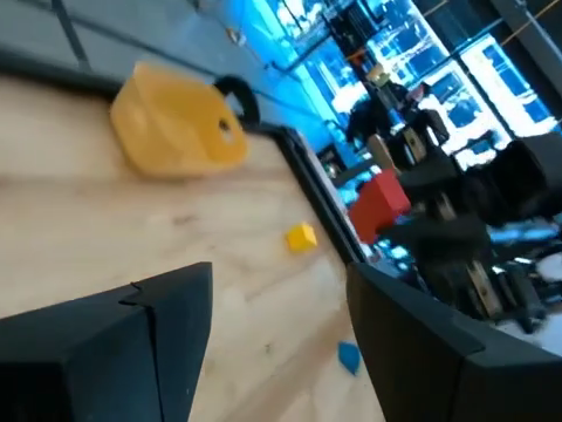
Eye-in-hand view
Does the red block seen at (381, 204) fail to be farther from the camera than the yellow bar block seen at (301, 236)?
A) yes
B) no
A
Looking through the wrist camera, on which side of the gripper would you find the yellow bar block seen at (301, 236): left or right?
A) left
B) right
B
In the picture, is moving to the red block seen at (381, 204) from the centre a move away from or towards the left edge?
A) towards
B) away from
B
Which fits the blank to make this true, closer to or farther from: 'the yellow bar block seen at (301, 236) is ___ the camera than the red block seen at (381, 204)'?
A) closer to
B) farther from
B
